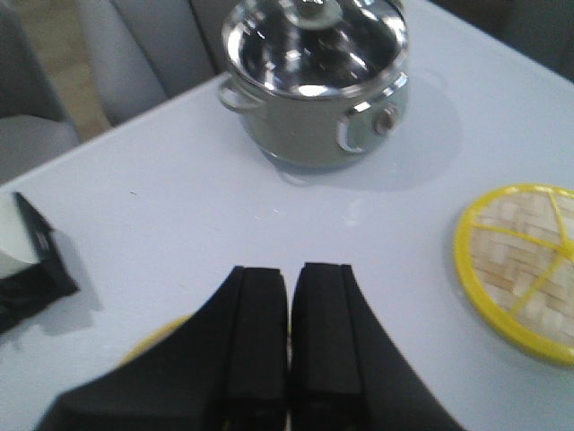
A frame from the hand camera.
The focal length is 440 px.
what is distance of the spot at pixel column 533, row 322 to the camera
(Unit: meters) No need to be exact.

0.46 meters

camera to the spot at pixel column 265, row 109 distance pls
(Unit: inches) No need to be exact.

22 inches

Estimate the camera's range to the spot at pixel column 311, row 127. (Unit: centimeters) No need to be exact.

55 centimeters

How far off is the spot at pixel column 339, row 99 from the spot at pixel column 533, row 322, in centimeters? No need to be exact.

32 centimeters

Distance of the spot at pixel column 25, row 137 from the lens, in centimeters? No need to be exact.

112 centimeters

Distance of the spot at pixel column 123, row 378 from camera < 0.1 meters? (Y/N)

Y

